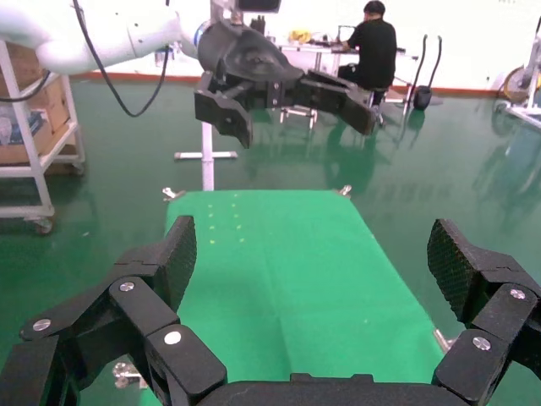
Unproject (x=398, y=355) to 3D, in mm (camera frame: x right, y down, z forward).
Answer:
(264, 315, 739)

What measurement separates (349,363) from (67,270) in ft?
6.224

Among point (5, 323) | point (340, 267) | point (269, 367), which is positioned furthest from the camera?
point (5, 323)

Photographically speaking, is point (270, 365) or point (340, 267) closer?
point (270, 365)

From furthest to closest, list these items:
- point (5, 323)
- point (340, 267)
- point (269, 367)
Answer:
point (5, 323) > point (340, 267) > point (269, 367)

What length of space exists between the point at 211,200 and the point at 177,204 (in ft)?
0.369

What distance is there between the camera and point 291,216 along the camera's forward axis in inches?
47.35

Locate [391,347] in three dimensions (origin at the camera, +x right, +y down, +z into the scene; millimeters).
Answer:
(256, 303, 756)

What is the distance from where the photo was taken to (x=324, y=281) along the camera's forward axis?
0.937m

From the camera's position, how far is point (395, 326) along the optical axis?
31.78 inches

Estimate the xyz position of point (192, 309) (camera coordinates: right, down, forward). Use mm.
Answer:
(-179, 246, 860)

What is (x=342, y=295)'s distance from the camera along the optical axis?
89.3cm

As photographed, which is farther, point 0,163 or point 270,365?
point 0,163

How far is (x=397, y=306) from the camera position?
0.868 metres

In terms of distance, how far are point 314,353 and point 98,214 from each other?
2245 mm

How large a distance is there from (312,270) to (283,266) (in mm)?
78

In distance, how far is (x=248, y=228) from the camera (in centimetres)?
114.1

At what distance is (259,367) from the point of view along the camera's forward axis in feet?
2.355

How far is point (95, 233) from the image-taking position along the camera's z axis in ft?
7.867

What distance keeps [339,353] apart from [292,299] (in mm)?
180

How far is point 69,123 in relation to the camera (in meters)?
2.725

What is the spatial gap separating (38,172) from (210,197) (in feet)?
4.522

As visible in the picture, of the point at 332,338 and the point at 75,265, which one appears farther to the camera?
the point at 75,265
